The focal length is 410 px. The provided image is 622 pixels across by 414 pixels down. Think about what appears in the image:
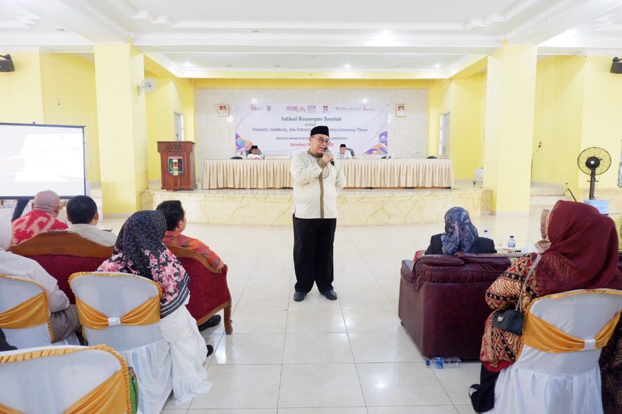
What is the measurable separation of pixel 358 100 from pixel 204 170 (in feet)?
19.1

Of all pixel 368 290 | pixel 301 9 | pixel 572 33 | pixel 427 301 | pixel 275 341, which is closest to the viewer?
pixel 427 301

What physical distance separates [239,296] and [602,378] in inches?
105

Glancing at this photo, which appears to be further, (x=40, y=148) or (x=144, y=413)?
(x=40, y=148)

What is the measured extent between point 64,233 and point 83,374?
4.83 feet

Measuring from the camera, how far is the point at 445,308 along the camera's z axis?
2318mm

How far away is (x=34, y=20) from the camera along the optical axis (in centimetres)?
685

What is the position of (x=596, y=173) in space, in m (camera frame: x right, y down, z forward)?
(5.29, -0.61, 7.61)

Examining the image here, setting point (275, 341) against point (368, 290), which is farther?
point (368, 290)

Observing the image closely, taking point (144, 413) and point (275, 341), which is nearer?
point (144, 413)

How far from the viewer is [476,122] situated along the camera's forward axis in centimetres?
1133

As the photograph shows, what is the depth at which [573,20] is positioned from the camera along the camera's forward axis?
21.0ft

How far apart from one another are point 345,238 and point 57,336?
445 cm

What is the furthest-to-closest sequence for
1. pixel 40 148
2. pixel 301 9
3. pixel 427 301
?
pixel 301 9 → pixel 40 148 → pixel 427 301

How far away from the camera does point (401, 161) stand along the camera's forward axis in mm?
8539

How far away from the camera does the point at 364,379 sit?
226 cm

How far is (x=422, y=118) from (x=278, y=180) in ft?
19.7

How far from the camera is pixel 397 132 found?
12.4 m

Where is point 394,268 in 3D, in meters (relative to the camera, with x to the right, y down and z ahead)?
(0.93, 0.68, 4.56)

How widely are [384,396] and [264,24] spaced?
6.73 meters

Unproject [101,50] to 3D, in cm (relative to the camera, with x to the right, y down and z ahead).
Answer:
(-381, -286, 747)

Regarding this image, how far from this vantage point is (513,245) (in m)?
3.72

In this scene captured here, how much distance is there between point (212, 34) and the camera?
763cm
